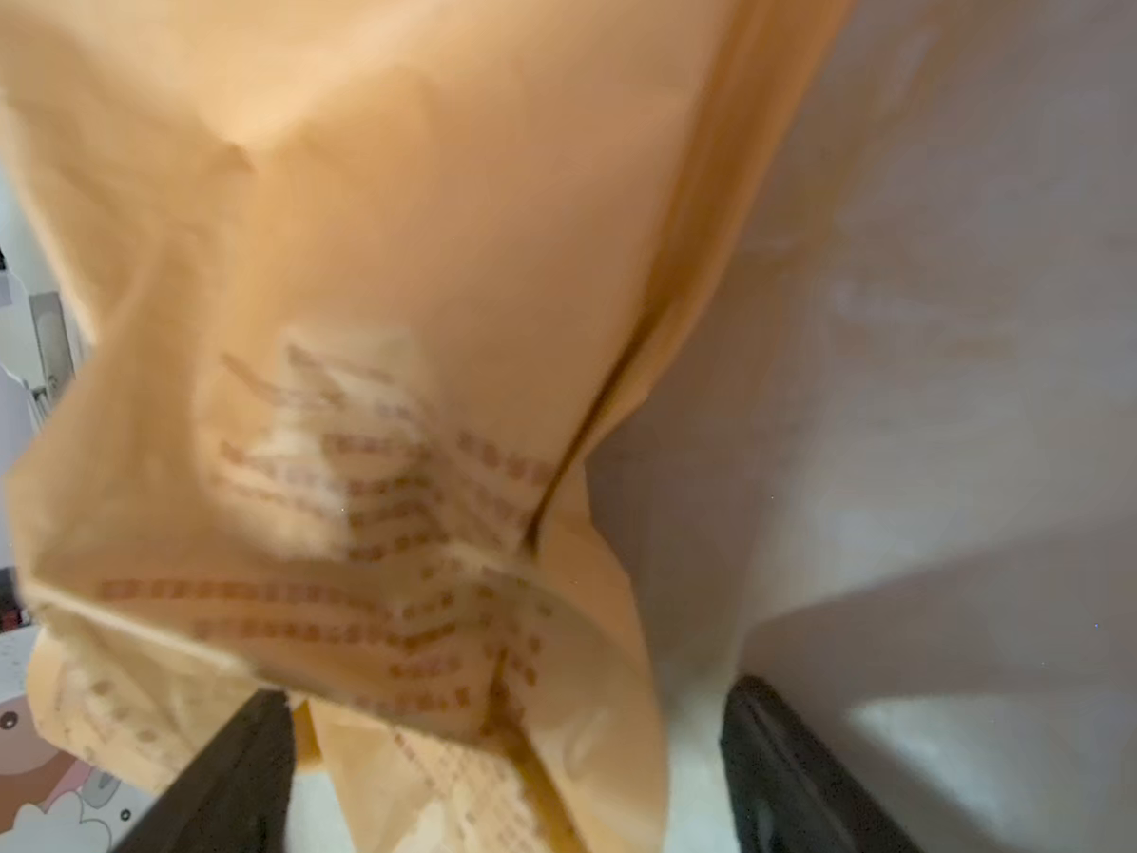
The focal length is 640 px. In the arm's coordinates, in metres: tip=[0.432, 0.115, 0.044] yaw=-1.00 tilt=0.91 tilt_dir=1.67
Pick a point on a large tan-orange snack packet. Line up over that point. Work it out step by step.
Large tan-orange snack packet: at (389, 77)
Spot straight below the gripper: (498, 716)
Offset right in the picture ≈ 0.012 m (measured parallel to the ground, though from here the point appears left of the landing spot)
Offset up in the picture ≈ 0.078 m
Picture right, in the arm's axes = (cos(yaw), sin(yaw)) = (cos(-1.00), sin(-1.00)) = (0.540, -0.841)
Picture up, in the arm's axes = (-sin(yaw), cos(yaw)) = (0.841, 0.540)
Move = offset right × picture right + offset up × picture up = 0.012 × (0.540, -0.841) + 0.078 × (0.841, 0.540) = (0.072, 0.032) m
New position = tip + move = (0.432, 0.115) + (0.072, 0.032) = (0.504, 0.147) m
Length of the move = √(0.072² + 0.032²) = 0.079 m
Lined up before moving (within 0.02 m)? 0.079 ≥ 0.02, so no
